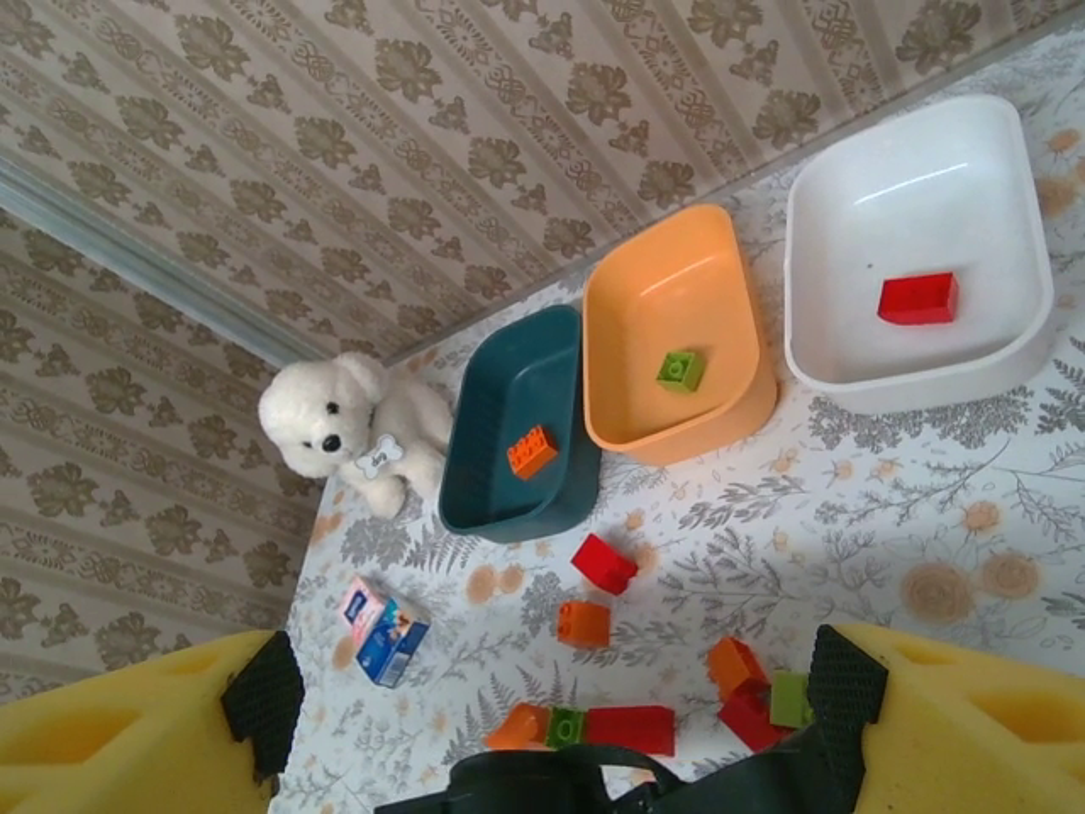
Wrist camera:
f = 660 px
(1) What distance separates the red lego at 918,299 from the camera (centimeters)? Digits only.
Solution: 47.9
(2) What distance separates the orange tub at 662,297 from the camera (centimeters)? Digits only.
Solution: 69.0
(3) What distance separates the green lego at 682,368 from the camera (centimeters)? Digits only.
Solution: 59.6
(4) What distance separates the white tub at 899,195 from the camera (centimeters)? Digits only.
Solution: 55.7
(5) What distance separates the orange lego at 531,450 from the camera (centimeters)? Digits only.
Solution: 67.8
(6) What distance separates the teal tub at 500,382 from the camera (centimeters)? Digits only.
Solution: 77.0
